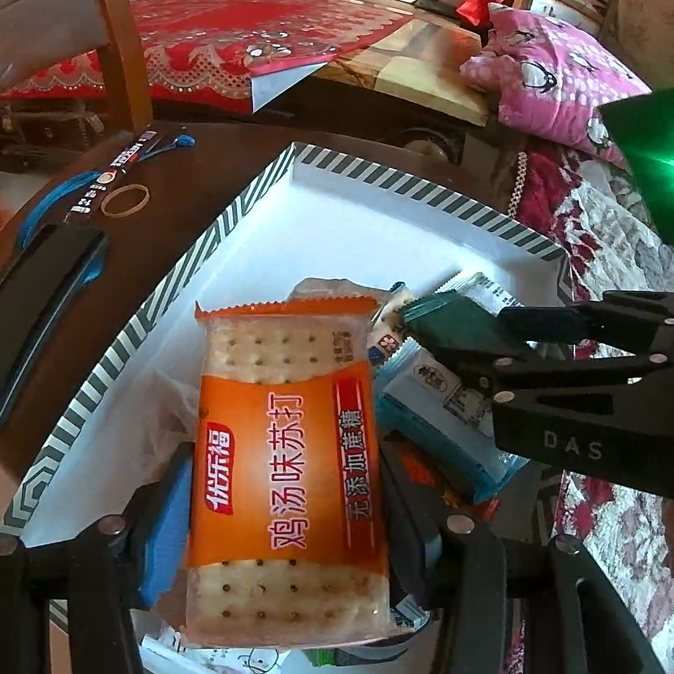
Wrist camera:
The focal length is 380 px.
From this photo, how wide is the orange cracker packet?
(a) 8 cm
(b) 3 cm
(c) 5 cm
(c) 5 cm
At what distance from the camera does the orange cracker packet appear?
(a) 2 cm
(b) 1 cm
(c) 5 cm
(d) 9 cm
(d) 9 cm
